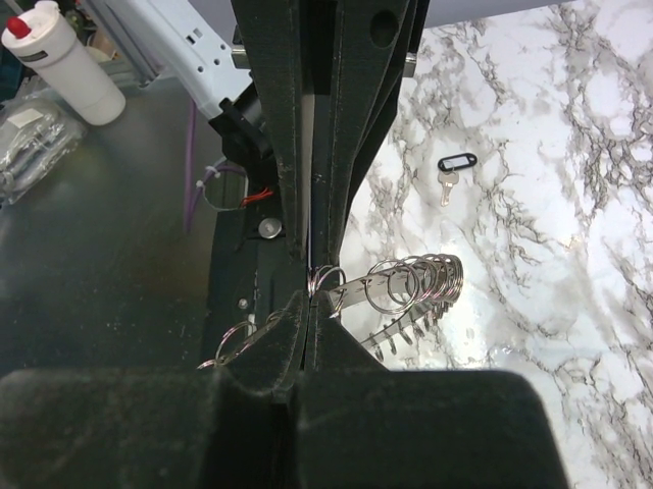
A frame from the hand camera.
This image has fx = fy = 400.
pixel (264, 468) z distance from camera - 57 mm.
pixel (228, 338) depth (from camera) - 455 mm.
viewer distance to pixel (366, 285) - 168 mm.
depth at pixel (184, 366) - 452 mm.
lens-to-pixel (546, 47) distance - 562 mm.
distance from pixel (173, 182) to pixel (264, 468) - 584 mm.
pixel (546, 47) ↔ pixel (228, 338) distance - 584 mm.
